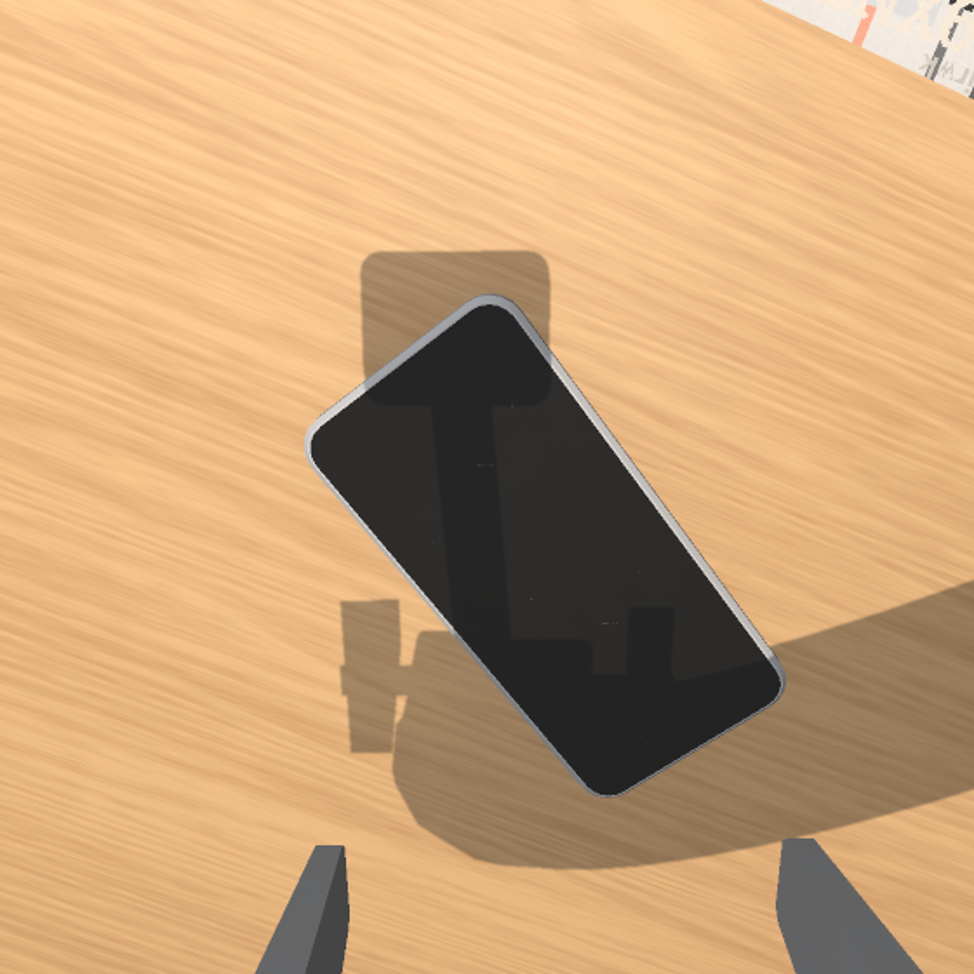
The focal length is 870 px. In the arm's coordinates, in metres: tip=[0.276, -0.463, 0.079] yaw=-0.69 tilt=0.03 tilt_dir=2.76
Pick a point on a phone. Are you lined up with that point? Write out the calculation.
Phone: at (543, 548)
Where the gripper would land: (539, 561)
Error right in the image ≈ 0.001 m
Error up in the image ≈ 0.003 m
Image right, in the arm's axes = (cos(yaw), sin(yaw)) = (cos(-0.69), sin(-0.69)) = (0.771, -0.637)
Image up, in the arm's axes = (-sin(yaw), cos(yaw)) = (0.637, 0.771)
Move = error right * image right + error up * image up = 0.001 * (0.771, -0.637) + 0.003 * (0.637, 0.771) = (0.003, 0.002) m
New position = tip + move = (0.276, -0.463) + (0.003, 0.002) = (0.279, -0.461) m
Length of the move = sqrt(0.003^2 + 0.002^2) = 0.004 m
Lined up (within 0.02 m)? 0.004 < 0.02, so yes
